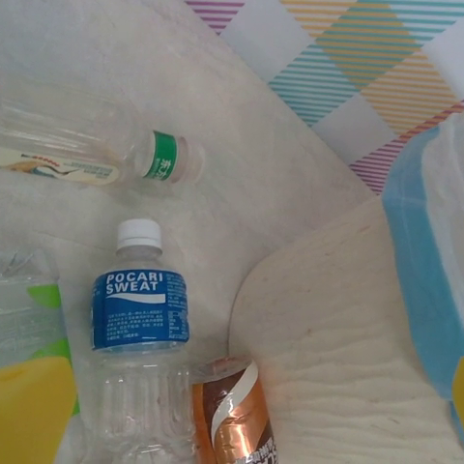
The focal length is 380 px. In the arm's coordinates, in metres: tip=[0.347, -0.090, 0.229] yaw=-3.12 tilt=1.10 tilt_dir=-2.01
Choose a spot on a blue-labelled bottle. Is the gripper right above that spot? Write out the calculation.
Blue-labelled bottle: pixel (142, 424)
Going straight down, the gripper lands at: (38, 406)
Error right in the image ≈ 0.045 m
Error up in the image ≈ -0.011 m
Image right, in the arm's axes = (cos(yaw), sin(yaw)) = (cos(-3.12), sin(-3.12)) = (-1.000, -0.022)
Image up, in the arm's axes = (-sin(yaw), cos(yaw)) = (0.022, -1.000)
Move = error right × image right + error up × image up = 0.045 × (-1.000, -0.022) + (-0.011) × (0.022, -1.000) = (-0.045, 0.010) m
Target = tip + move = (0.347, -0.090) + (-0.045, 0.010) = (0.302, -0.080) m
Distance to move = √((-0.045)² + 0.010²) = 0.046 m
Lined up (within 0.02 m)? 0.046 ≥ 0.02, so no
